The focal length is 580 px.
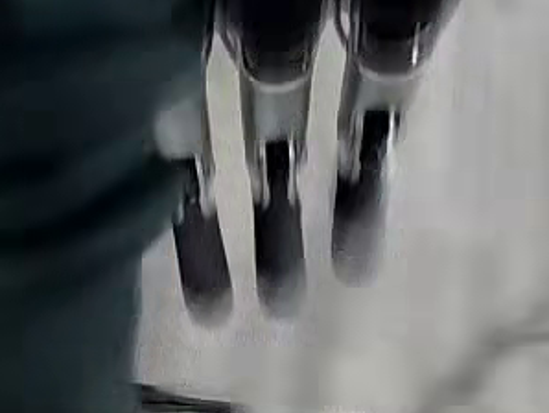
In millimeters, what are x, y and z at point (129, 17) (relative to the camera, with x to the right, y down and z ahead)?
(-14, -18, 58)

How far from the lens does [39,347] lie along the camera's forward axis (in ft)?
0.19

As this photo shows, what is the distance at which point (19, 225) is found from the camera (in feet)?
0.17

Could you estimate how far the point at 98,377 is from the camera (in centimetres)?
6.8

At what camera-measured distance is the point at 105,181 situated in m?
0.06

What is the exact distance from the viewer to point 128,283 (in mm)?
72

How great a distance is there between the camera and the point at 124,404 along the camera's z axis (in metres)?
0.08

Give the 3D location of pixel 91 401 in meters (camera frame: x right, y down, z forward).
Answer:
(-0.022, 0.024, 0.067)

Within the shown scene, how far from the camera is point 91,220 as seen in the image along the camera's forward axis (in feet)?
0.20

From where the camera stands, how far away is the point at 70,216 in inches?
2.27

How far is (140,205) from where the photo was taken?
0.227 feet

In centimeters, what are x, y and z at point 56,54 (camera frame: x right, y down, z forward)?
(-1.9, -1.3, 5.1)
